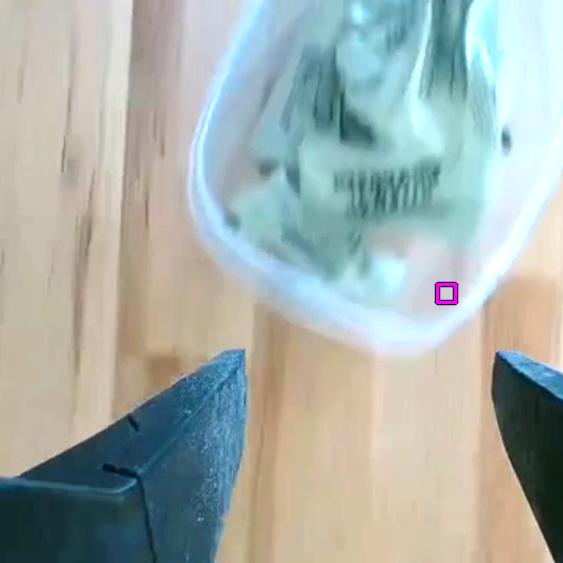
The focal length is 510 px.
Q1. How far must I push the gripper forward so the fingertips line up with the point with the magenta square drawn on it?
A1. 8.3 cm

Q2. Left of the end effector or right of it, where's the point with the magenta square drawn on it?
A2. Right

